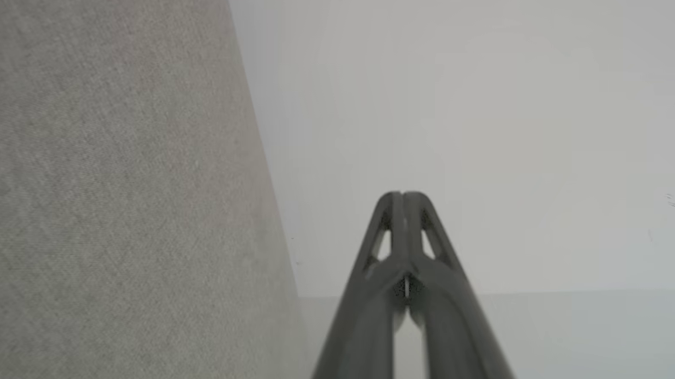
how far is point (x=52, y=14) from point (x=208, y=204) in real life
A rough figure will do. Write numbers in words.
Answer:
seventeen centimetres
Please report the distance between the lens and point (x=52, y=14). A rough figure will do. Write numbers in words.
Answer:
nineteen centimetres
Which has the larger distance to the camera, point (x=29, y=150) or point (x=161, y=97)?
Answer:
point (x=161, y=97)
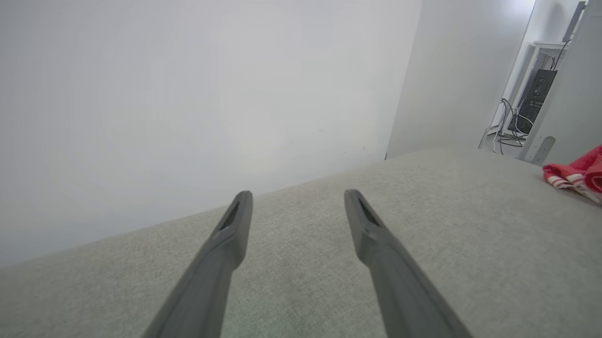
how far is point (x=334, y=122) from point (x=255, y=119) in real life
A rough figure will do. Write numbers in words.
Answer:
eighteen centimetres
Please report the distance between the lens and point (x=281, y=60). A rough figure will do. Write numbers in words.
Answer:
thirty-eight centimetres
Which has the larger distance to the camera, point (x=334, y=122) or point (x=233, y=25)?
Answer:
point (x=334, y=122)
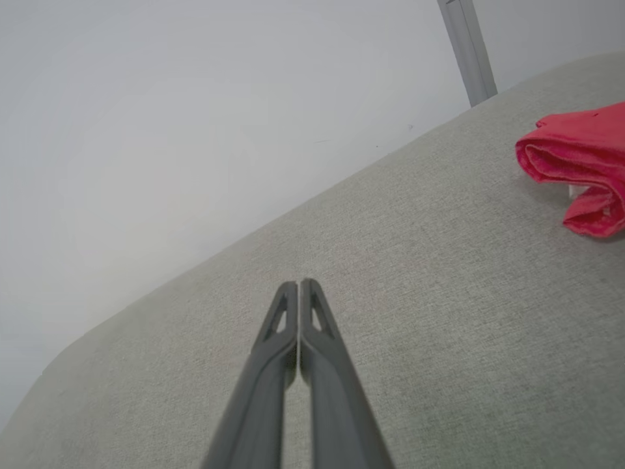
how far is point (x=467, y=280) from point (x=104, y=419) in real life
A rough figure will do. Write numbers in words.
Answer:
thirty-nine centimetres
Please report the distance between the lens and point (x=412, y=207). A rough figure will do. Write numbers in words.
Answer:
thirty-one centimetres
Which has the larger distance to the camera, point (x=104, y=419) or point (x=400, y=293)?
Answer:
point (x=104, y=419)
